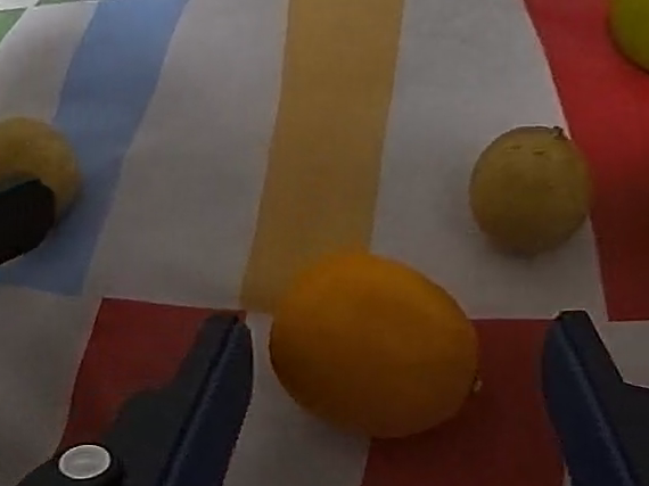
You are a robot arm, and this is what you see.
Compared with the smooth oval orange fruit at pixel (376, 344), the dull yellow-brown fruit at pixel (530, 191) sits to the right in the photo.
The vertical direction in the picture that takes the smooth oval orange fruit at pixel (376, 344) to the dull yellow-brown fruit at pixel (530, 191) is up.
